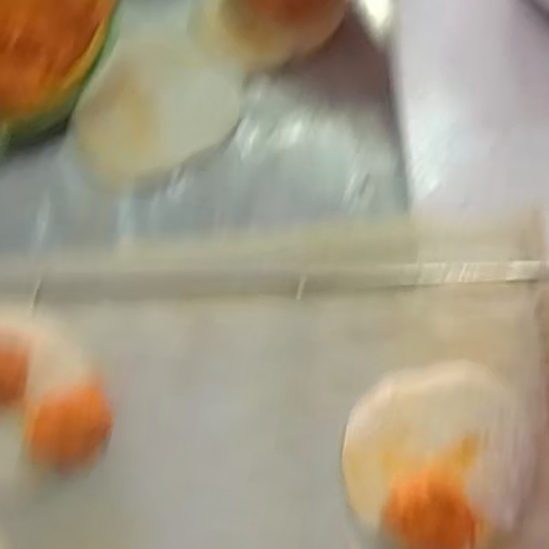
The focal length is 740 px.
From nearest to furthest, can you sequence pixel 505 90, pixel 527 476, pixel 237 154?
1. pixel 527 476
2. pixel 237 154
3. pixel 505 90

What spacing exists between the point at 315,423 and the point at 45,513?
144mm

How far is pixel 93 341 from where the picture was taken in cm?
40.2

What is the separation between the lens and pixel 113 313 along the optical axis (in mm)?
407

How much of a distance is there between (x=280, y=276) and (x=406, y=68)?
3.087 ft

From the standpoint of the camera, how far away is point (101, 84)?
0.42 m

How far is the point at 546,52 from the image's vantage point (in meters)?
1.22

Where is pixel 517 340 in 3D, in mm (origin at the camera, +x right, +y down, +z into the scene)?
(134, 36, 404)

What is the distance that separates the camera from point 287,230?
0.43 m

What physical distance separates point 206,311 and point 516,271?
0.18 metres

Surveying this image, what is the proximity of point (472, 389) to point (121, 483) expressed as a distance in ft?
0.62

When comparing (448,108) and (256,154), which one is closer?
(256,154)

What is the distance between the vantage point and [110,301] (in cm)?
40.9

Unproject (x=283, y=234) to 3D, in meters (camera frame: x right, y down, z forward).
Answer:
(0.005, -0.024, 0.427)

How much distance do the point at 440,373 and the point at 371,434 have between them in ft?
0.16

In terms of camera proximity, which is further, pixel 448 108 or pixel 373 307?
pixel 448 108

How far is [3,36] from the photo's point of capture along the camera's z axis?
0.40m

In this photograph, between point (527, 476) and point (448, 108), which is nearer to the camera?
point (527, 476)

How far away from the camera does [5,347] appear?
0.39 meters

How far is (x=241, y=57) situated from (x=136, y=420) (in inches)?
8.66

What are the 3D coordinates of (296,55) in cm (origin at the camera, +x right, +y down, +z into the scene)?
(1.3, -13.2, 44.0)

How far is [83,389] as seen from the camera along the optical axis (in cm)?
39.3

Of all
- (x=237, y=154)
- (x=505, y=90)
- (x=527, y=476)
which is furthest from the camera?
(x=505, y=90)
